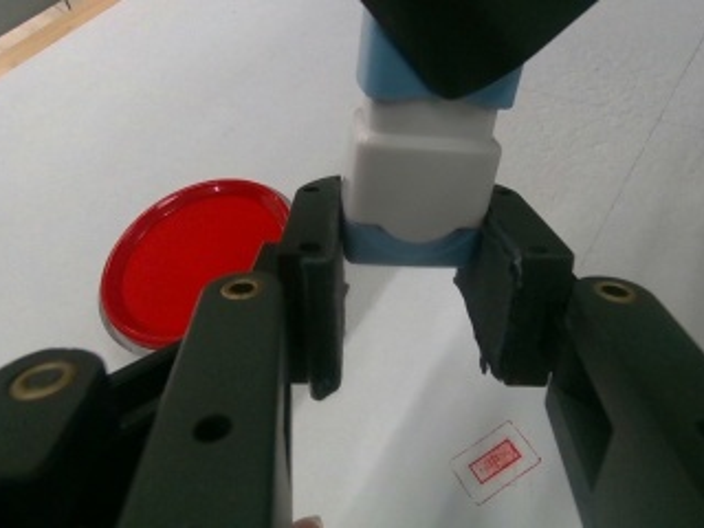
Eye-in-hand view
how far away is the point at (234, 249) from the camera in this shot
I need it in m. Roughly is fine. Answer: About 0.18 meters
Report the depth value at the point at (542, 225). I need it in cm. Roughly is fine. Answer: About 9 centimeters
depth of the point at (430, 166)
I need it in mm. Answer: About 99 millimeters
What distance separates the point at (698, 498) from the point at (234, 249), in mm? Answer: About 157 millimeters
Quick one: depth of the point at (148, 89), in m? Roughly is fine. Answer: About 0.28 meters
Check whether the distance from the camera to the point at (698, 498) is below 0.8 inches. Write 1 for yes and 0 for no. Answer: 0
